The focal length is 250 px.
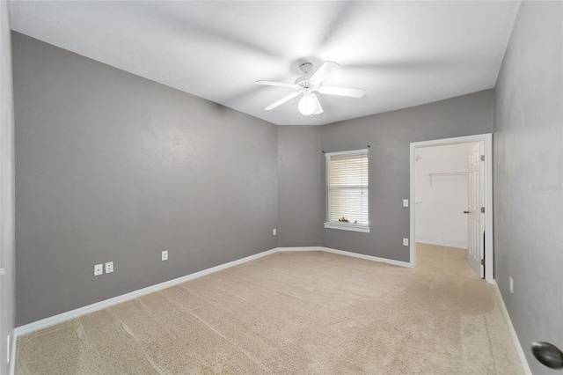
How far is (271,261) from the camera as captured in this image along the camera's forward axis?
433cm

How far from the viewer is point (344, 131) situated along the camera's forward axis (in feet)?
15.8

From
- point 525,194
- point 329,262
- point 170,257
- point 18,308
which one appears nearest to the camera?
point 525,194

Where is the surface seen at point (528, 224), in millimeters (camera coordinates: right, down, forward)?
(1710, 259, 1706)

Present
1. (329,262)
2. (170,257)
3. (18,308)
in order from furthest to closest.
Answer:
(329,262) → (170,257) → (18,308)

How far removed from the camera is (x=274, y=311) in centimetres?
260

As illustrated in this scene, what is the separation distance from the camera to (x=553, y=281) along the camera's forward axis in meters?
1.28

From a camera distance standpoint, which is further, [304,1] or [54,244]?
[54,244]

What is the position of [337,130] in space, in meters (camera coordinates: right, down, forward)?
(1.11, -1.13, 4.90)

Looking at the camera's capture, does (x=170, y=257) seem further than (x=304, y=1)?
Yes

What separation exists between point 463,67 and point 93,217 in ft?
14.3

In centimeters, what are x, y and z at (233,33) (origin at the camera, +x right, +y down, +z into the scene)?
(-43, -136, 219)

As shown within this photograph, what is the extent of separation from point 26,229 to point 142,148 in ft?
4.35

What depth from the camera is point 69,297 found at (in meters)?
2.44

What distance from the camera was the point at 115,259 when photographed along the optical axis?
2.78 meters

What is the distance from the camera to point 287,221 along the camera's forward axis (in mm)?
5066

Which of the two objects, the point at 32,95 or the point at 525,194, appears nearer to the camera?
the point at 525,194

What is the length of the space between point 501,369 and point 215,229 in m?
3.42

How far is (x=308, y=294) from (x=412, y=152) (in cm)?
280

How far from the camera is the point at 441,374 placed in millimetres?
1694

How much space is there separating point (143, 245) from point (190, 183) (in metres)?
1.00

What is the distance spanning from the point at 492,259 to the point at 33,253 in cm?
522

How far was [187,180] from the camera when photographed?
138 inches
